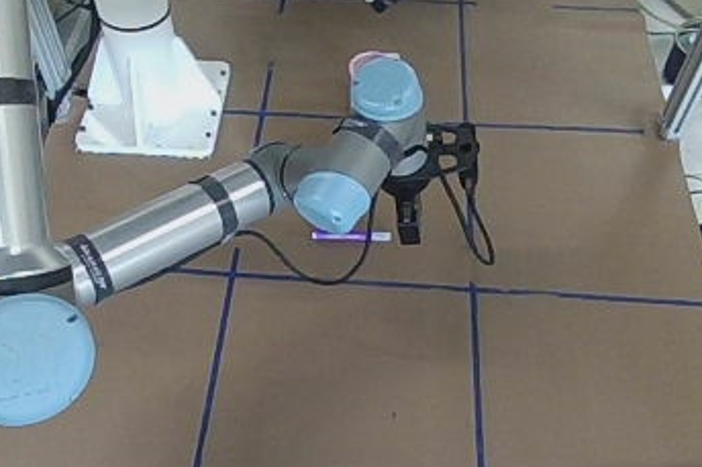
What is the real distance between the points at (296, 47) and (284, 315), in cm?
68.5
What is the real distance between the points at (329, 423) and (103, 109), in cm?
79.5
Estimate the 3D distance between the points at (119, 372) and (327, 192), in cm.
51.7
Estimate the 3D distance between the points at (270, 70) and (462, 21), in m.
0.444
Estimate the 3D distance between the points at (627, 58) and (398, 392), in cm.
94.5
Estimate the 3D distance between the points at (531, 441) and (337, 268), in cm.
41.8
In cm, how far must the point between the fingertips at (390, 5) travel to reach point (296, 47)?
30.1
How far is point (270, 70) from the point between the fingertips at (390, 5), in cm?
31.3
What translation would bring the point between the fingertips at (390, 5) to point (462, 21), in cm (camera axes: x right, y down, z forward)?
17.9, -8.0, 29.2
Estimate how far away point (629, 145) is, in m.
1.438
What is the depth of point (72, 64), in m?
1.424
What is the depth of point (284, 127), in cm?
145.8
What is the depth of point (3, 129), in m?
0.598
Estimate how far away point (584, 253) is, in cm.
128.4
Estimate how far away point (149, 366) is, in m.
1.154
